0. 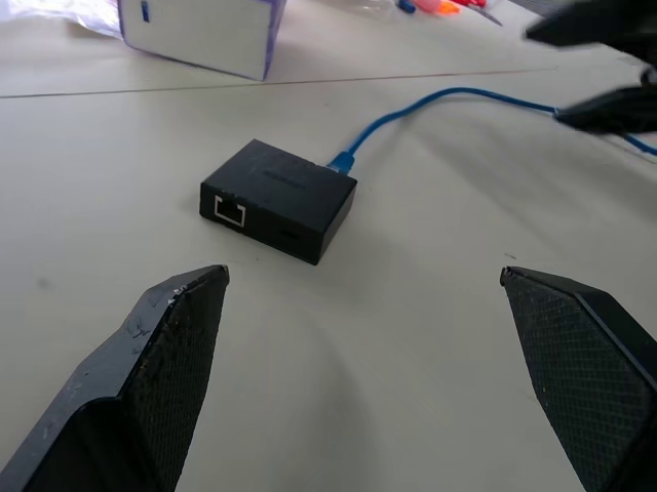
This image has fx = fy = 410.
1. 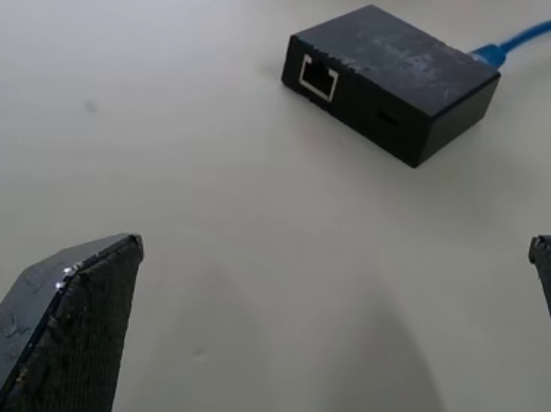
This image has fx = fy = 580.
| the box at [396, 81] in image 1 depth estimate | 16.6 centimetres |
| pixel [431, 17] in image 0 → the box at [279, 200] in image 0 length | 43.9 centimetres |
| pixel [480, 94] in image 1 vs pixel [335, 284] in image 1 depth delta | 4.8 centimetres |
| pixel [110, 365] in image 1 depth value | 8.3 centimetres |
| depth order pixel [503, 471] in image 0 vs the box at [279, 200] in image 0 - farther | The box at [279, 200] in image 0 |
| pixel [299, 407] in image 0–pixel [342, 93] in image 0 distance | 22.7 centimetres |
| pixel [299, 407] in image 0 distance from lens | 11.6 centimetres |
